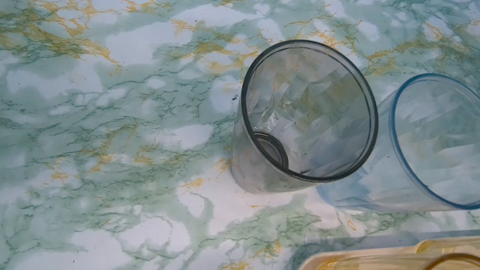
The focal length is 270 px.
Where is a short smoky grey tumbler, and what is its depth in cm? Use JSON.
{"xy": [299, 78], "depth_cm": 20.3}
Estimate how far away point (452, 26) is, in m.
0.419
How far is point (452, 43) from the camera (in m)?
0.407
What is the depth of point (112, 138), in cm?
27.5
